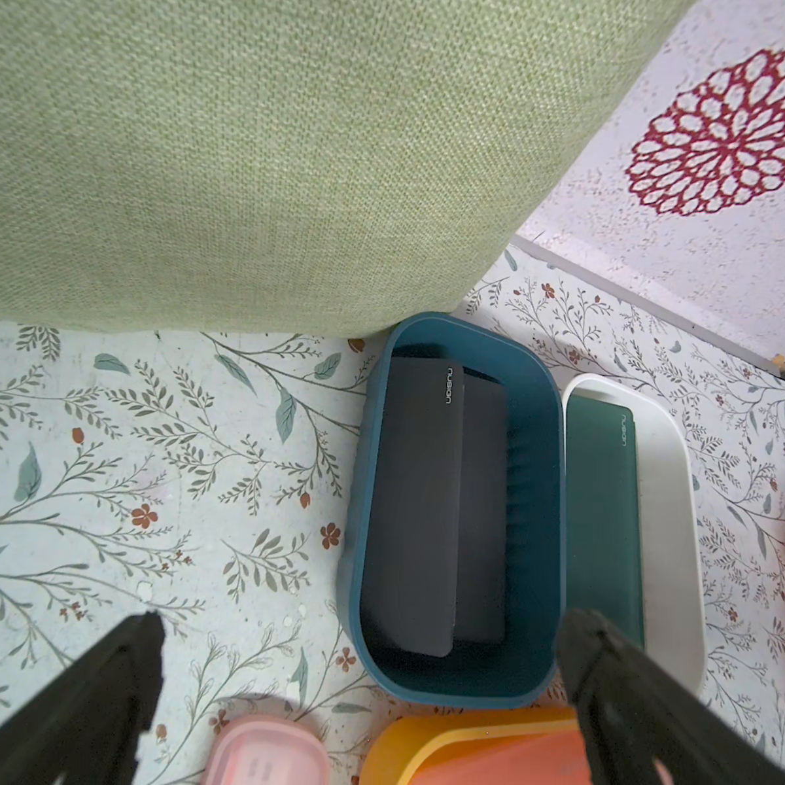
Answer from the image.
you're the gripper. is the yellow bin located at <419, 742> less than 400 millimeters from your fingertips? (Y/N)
Y
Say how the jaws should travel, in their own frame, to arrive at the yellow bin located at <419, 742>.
28 millimeters right, 206 millimeters down, 82 millimeters forward
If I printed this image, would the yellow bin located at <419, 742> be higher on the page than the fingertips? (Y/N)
N
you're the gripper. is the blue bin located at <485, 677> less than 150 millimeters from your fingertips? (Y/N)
N
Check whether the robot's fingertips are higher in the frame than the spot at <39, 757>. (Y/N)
Y
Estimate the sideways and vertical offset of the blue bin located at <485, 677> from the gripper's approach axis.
77 millimeters right, 215 millimeters down
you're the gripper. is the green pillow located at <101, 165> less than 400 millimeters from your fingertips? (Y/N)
Y
